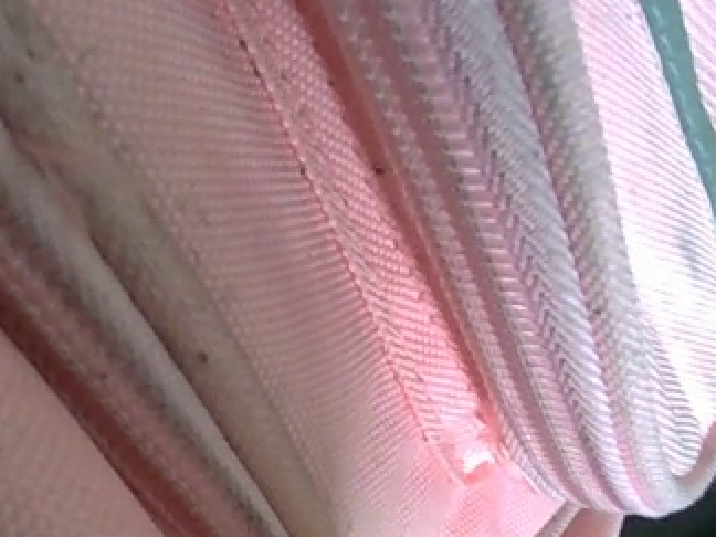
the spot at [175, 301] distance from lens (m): 0.071
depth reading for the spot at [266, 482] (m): 0.080
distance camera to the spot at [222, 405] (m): 0.076
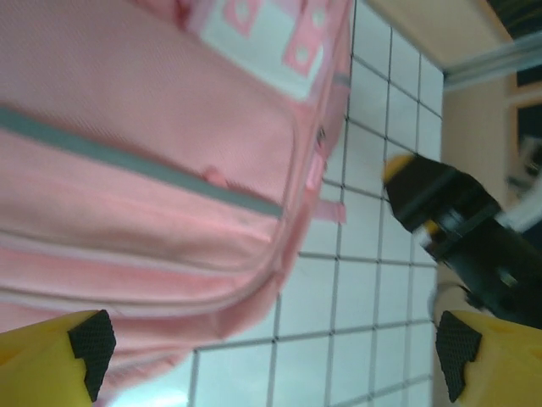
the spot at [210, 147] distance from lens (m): 0.221
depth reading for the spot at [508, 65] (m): 0.660
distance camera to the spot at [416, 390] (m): 0.578
